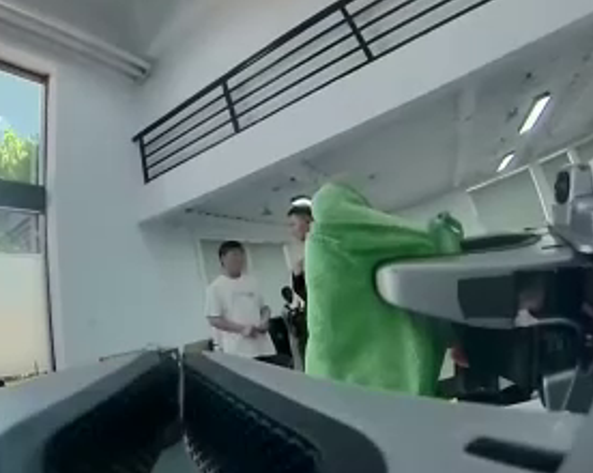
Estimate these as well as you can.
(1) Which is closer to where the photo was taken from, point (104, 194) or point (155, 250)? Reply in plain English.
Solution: Should be point (104, 194).
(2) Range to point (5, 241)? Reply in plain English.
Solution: Close to 7.5 feet.
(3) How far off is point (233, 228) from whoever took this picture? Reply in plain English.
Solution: Depth: 18.2 feet.
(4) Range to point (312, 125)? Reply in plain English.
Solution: Close to 9.4 feet.
